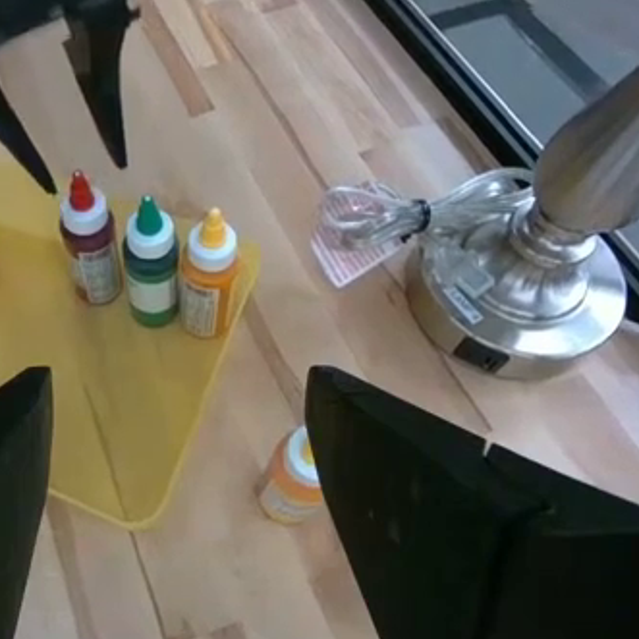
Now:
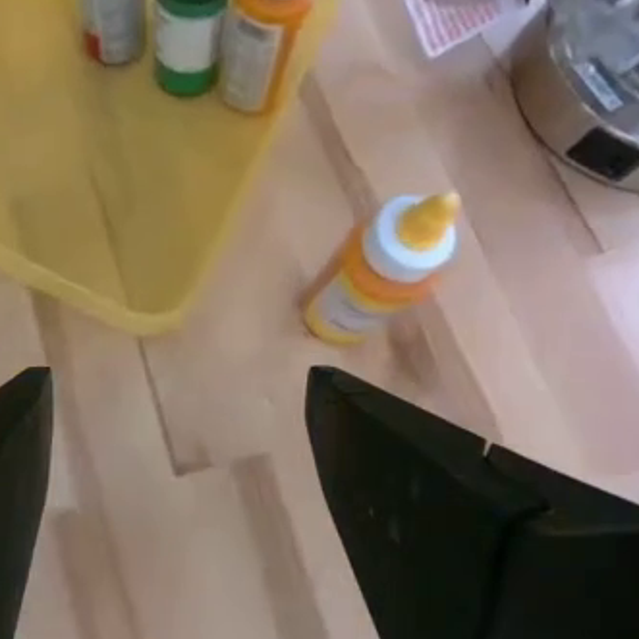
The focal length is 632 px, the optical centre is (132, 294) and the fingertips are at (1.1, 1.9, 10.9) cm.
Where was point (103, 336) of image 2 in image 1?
[103, 530]
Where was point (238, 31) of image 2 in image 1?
[187, 290]
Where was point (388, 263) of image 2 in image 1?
[301, 476]
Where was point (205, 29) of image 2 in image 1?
[163, 287]
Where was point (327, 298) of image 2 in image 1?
[270, 492]
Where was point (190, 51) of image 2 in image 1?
[154, 300]
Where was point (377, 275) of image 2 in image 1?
[296, 483]
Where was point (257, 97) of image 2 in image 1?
[209, 328]
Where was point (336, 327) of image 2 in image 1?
[282, 513]
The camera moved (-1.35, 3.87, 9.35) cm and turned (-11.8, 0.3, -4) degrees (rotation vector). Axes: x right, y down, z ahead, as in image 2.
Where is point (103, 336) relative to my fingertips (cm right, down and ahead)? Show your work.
Same point in image 1: (103, 530)
Lens distortion: small
Without the rotation = (103, 530) rotated by (11.8, -0.3, 4) degrees = (90, 388)
Disparity in y = 388 − 336 = 52 px
Pixels from centre = 388 − 294 = 94 px
Depth = (focal length × move down − pixels from centre × move ahead) ÷ disparity = (632 × 3.87 − 94 × 9.35) ÷ 52 = (2445.84 − 878.9) ÷ 52 = 1566.94 ÷ 52 = 30.1 cm
Right of the camera = (x − centre x) × depth ÷ focal length = (103 − 132) × 30.1 ÷ 632 = -1.4 cm
Down from the camera = (y − centre y) × depth ÷ focal length = (336 − 294) × 30.1 ÷ 632 = 2.0 cm
Offset = (right, down, depth) − fingertips = (-1.4, 2.0, 30.1) − (1.1, 1.9, 10.9) = (-2.5, 0.1, 19.2) cm
Is that point where the fingertips would close? no
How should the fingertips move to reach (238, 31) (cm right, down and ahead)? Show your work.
Same point in image 1: (187, 290)
Lens distortion: small
Without the rotation = (187, 290) rotated by (11.8, -0.3, 4) degrees = (190, 162)
Disparity in y = 162 − 31 = 131 px
Pixels from centre = 162 − 294 = -132 px
Depth = (focal length × move down − pixels from centre × move ahead) ÷ disparity = (632 × 3.87 − (-132) × 9.35) ÷ 131 = (2445.84 − (-1234.2)) ÷ 131 = 3680.04 ÷ 131 = 28.1 cm
Right of the camera = (x − centre x) × depth ÷ focal length = (238 − 132) × 28.1 ÷ 632 = 4.7 cm
Down from the camera = (y − centre y) × depth ÷ focal length = (31 − 294) × 28.1 ÷ 632 = -11.7 cm
Offset = (right, down, depth) − fingertips = (4.7, -11.7, 28.1) − (1.1, 1.9, 10.9) = (3.6, -13.6, 17.2) cm
Is that point where the fingertips would close? no
